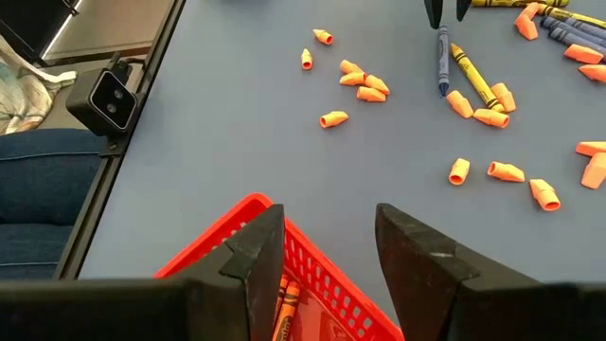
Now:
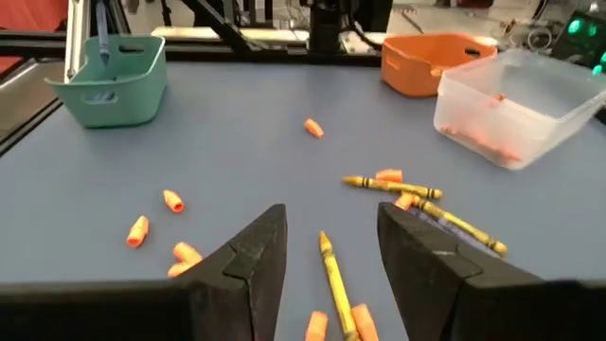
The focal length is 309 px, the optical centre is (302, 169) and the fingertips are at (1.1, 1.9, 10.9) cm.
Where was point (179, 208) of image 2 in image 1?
[330, 41]
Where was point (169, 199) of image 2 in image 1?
[320, 34]
